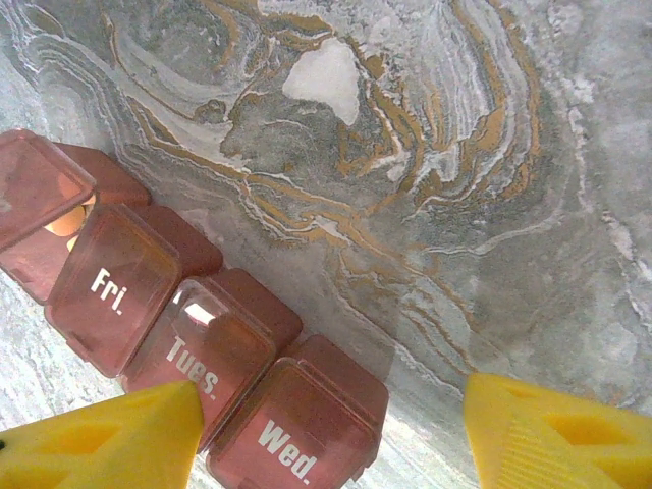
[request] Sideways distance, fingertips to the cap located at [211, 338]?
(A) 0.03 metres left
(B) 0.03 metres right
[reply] (A) 0.03 metres left
